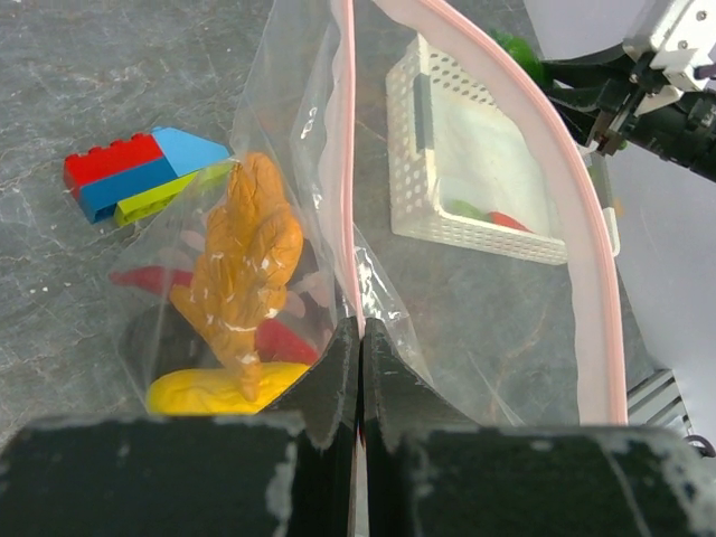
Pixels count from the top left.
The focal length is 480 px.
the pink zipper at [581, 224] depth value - 0.149 m
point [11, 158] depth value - 0.340 m
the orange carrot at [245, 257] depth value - 0.249 m
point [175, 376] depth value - 0.284 m
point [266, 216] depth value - 0.241 m
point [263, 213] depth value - 0.242 m
